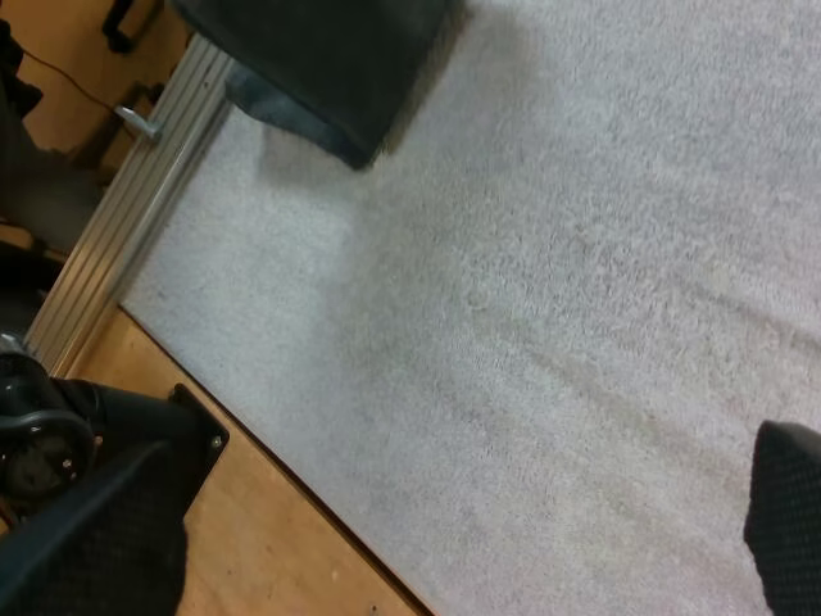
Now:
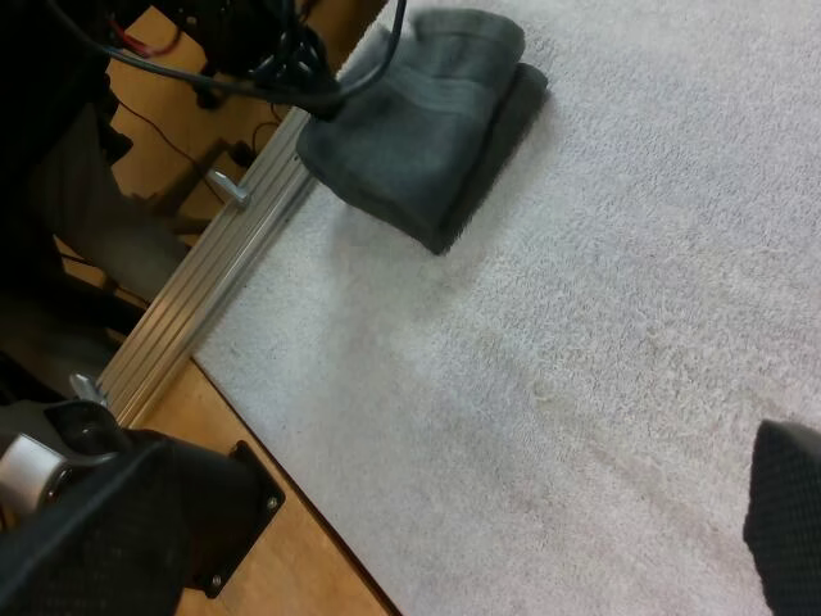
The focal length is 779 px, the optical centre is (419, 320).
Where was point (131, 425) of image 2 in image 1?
[65, 378]
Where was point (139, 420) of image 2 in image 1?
[72, 373]
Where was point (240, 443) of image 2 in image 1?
[178, 386]
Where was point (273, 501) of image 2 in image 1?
[218, 440]
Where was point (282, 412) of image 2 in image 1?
[218, 351]
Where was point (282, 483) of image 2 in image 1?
[225, 421]
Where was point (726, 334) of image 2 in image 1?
[653, 223]
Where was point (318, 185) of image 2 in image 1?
[232, 112]
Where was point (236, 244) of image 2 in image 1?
[153, 182]
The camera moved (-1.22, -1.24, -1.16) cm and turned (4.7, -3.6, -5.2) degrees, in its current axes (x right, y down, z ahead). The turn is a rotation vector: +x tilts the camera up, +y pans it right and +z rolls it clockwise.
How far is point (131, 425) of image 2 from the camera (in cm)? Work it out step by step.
In image 1: (65, 378)
Lens distortion: small
Without the rotation = (65, 378) rotated by (-4.7, 3.6, 5.2) degrees = (113, 411)
Disparity in x = 113 - 131 = -18 px
Pixels from centre = 113 - 419 = -306 px
Depth = (focal length * move right - pixels from centre * move ahead) / disparity = (779 * (-1.22) - (-306) * (-1.16)) / (-18) = (-950.38 - 354.96) / (-18) = -1305.34 / (-18) = 72.5 cm
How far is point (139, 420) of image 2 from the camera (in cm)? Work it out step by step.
In image 1: (72, 373)
Lens distortion: small
Without the rotation = (72, 373) rotated by (-4.7, 3.6, 5.2) degrees = (121, 406)
Disparity in x = 121 - 139 = -18 px
Pixels from centre = 121 - 419 = -298 px
Depth = (focal length * move right - pixels from centre * move ahead) / disparity = (779 * (-1.22) - (-298) * (-1.16)) / (-18) = (-950.38 - 345.68) / (-18) = -1296.06 / (-18) = 72.0 cm
